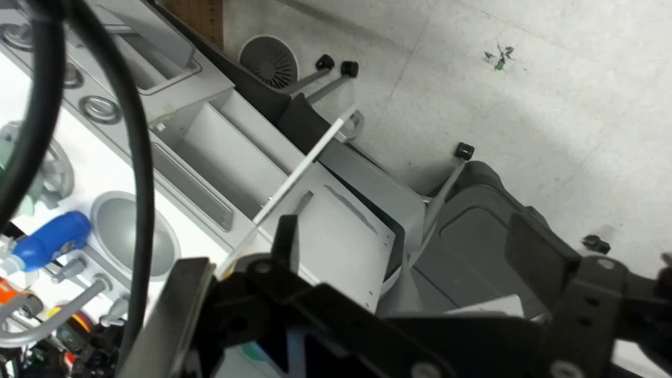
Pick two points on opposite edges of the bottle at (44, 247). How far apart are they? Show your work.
Actual size: about 4.8 cm
Opposite edges: (36, 231), (51, 261)
Apparent size = sqrt((51 - 36)^2 + (261 - 231)^2) = 34 px
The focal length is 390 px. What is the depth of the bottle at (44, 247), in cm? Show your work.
Depth = focal length * actual size / apparent size = 390 * 4.8 / 34 = 55.1 cm
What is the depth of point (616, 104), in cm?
111.0
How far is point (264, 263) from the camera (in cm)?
11.5
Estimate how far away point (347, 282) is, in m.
0.690
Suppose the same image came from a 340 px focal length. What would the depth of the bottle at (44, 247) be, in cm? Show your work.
Depth = focal length * actual size / apparent size = 340 * 4.8 / 34 = 48.0 cm
